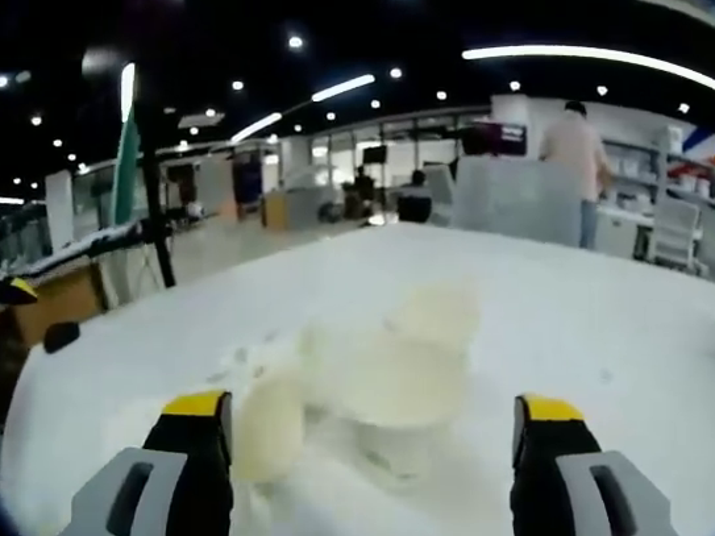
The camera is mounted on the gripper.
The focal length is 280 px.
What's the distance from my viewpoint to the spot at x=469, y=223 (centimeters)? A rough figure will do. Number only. 86
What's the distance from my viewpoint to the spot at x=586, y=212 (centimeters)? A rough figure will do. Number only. 146
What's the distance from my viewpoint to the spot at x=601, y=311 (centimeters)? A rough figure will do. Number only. 30
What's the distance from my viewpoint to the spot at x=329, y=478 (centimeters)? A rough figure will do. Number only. 15
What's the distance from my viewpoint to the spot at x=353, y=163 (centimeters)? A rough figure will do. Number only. 568
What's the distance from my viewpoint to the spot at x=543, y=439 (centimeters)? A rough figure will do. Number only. 6
